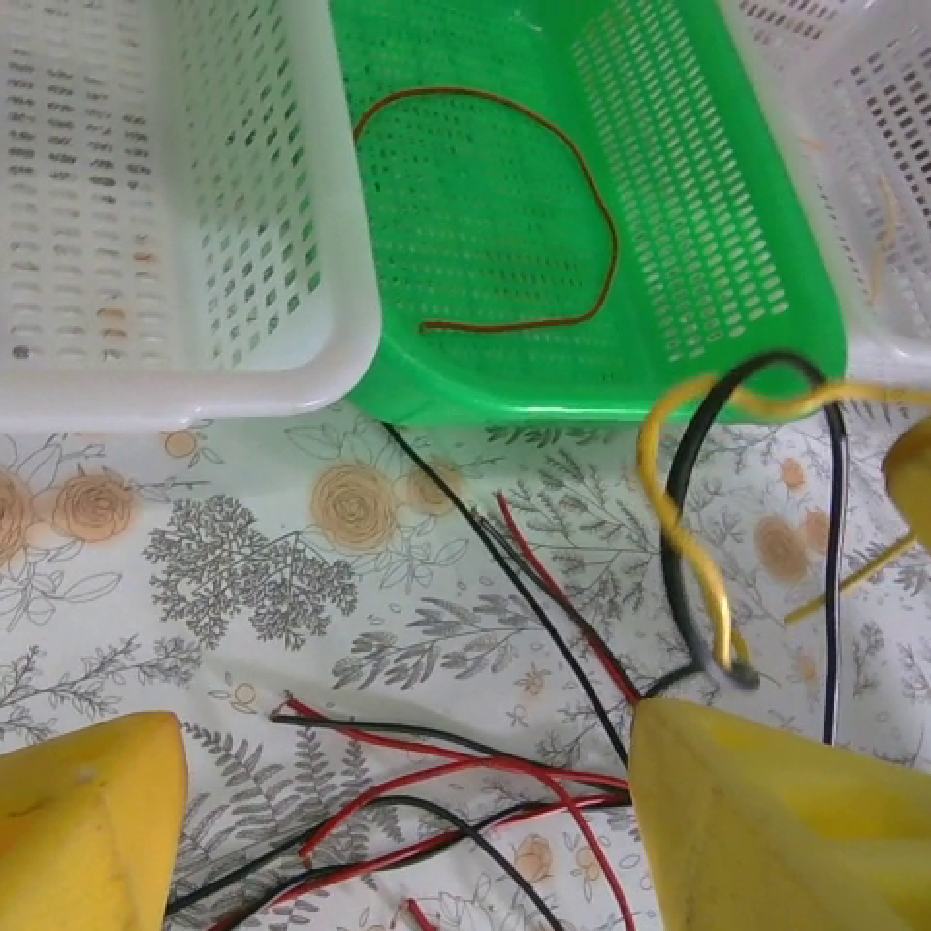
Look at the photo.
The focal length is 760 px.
> With col = int(2 * x / width), which index would the white basket near <59, 214> get, column 1 or column 0?
column 0
> If I pad the canvas so the white basket near <59, 214> ends up centred, which side needs no padding, right or left?
right
